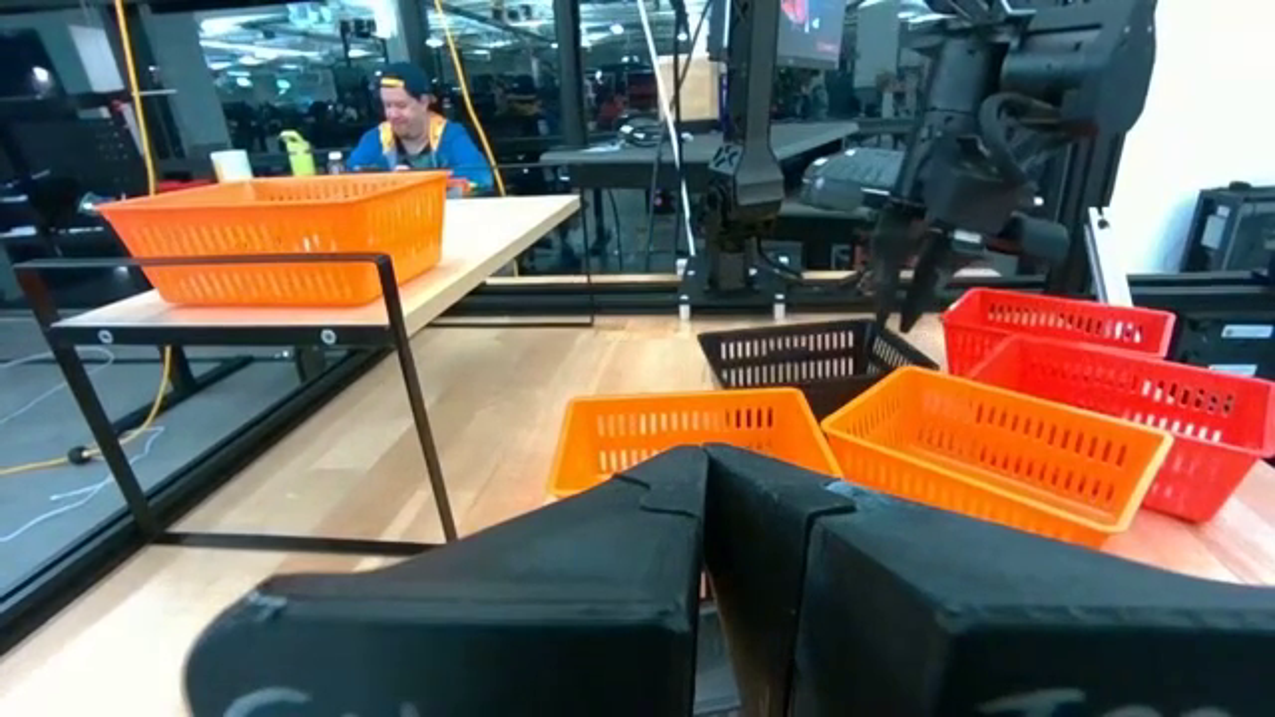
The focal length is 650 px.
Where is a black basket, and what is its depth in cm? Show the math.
Position in the image: (829, 357)
Edge pixels: (717, 380), (933, 360)
Span in the image = sqrt((933 - 717)**2 + (380 - 360)**2) = 217 px
Physical span ~ 17.2 cm
Distance from the camera = focal length * physical span / span in the image = 650 * 17.2 / 217 = 51.5 cm
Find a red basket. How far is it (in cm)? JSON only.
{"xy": [1140, 335], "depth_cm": 50.1}
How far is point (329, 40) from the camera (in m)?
3.010
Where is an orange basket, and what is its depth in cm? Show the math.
Position in the image: (622, 429)
Edge pixels: (559, 448), (817, 427)
Span in the image = sqrt((817 - 559)**2 + (448 - 427)**2) = 259 px
Physical span ~ 15.5 cm
Distance from the camera = focal length * physical span / span in the image = 650 * 15.5 / 259 = 38.9 cm
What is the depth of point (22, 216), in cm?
238.7
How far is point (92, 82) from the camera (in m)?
2.752
